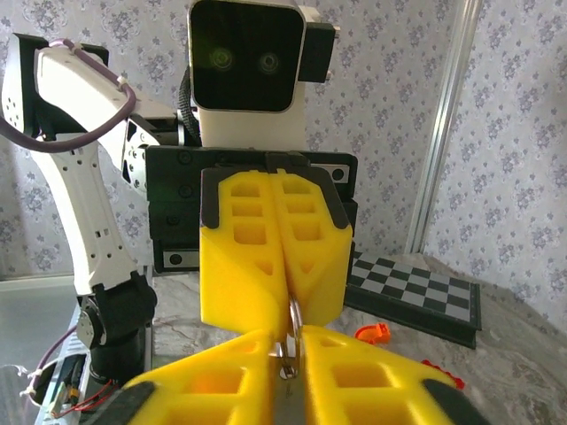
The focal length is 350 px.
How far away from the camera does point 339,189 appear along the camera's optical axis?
179 millimetres

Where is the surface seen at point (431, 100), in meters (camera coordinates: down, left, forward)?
(-0.290, -0.379, 0.885)

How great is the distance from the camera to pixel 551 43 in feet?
2.186

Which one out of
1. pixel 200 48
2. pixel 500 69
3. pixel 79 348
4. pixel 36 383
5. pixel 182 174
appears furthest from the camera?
pixel 500 69

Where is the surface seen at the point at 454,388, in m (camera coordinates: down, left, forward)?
(0.032, -0.030, 0.062)

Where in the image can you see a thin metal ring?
(295, 316)

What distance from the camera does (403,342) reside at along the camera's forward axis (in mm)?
603

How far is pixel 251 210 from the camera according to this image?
0.396 feet

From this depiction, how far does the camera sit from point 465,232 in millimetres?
868

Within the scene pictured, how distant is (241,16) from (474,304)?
0.706 metres

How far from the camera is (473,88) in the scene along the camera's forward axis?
0.832 metres

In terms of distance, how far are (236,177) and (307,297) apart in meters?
0.057

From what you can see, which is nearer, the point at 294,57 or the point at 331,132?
the point at 294,57

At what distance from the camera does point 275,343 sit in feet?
0.314

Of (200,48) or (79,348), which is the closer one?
(200,48)

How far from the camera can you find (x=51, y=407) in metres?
0.412

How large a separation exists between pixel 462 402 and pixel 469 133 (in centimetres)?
93.0

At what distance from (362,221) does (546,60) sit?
0.518m
